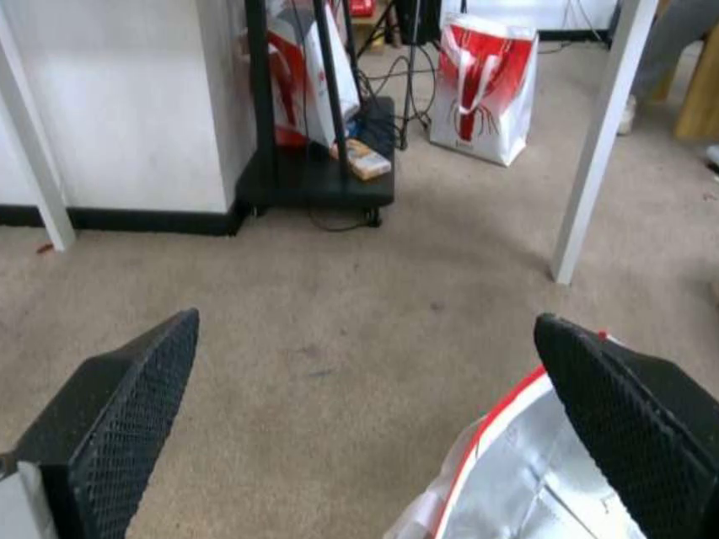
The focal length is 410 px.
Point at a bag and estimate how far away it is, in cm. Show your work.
Position in the image: (487, 60)
Edge pixels: (438, 84), (533, 96)
Size in pixels = √((533 − 438)² + (96 − 84)²) = 96 px
Real size ≈ 30.4 cm
Depth = focal length × real size ÷ size in pixels = 410 × 30.4 ÷ 96 = 129.8 cm
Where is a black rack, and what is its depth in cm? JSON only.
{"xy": [282, 175], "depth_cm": 110.7}
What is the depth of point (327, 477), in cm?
59.7
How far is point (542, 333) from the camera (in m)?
0.12
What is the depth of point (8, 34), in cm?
87.9
